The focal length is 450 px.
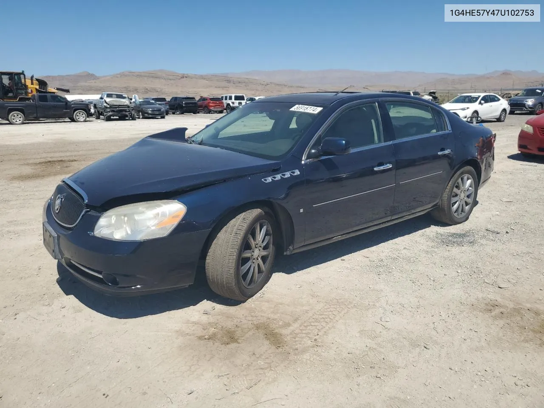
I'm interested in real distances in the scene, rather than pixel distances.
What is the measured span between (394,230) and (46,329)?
3.94 metres

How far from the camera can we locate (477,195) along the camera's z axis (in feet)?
24.1

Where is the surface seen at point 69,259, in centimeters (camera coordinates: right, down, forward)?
(-152, 41, 337)

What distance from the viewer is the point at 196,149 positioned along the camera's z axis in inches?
163

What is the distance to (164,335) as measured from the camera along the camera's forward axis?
3.22 metres

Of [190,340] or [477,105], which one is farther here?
[477,105]

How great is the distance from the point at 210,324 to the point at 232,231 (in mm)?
718

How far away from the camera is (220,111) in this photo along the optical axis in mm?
40000

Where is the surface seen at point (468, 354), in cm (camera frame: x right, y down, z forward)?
(134, 102, 306)

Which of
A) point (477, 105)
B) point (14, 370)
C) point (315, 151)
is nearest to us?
point (14, 370)

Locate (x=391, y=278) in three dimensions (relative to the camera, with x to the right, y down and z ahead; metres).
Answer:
(1.12, 0.70, 4.21)

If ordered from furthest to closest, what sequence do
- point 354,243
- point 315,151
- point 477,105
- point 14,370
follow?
point 477,105 → point 354,243 → point 315,151 → point 14,370

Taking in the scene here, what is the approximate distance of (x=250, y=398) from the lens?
8.54 feet

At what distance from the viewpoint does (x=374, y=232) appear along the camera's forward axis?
548 centimetres

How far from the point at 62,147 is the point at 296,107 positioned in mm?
11000

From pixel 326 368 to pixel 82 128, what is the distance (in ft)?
67.4

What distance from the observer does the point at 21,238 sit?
506cm

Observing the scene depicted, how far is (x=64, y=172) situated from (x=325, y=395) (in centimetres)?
805

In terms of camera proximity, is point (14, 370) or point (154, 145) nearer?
point (14, 370)

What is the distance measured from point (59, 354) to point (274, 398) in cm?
149

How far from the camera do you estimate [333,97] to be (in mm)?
4609

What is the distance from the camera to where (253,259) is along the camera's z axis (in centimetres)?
370

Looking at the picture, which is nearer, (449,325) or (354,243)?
(449,325)
